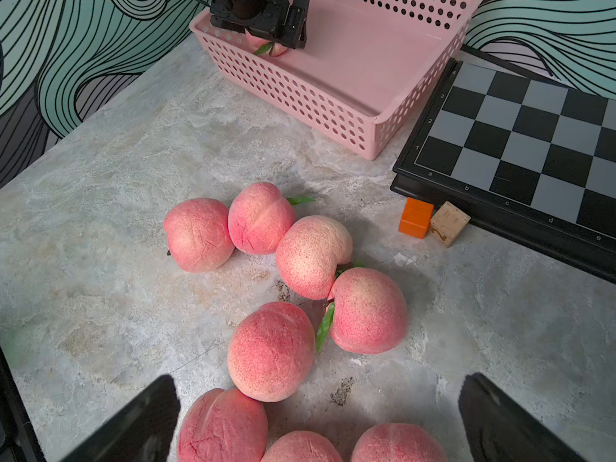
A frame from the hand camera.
- How much more forward travel do the fingers need to be level with the small orange cube at (416, 216)? Give it in mm. Reply in plain English.
- Looking down the gripper's axis, the fingertips are behind the small orange cube at (416, 216) by 221 millimeters.
- Which side would I find the small orange cube at (416, 216) on relative to my fingers, left or right? Reply in plain English.
- The side of the gripper that the small orange cube at (416, 216) is on is the right.
- Must the end effector translate rightward to align with the peach at (270, 359)?
- No.
- Does the TCP fall short of the chessboard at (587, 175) after 500 millimeters along its heading?
- No.
- How far forward along the gripper's pointing direction does the tan cube at (450, 220) sit relative to the gripper's fingertips? Give it in mm. Reply in plain English.
- For the fingertips to be even with the tan cube at (450, 220), the arm must advance 212 millimeters.
- Along the approach vector, what's the offset from the TCP to the peach at (270, 359)? Give it in mm. Reply in plain English.
- In the gripper's forward direction, the gap from the tips to the peach at (270, 359) measures 99 millimeters.
- To center the chessboard on the gripper's axis, what sideways and vertical motion is required? Give it in mm. Reply in plain English.
- The horizontal and vertical correction to target the chessboard is 272 millimeters right and 1 millimeter up.
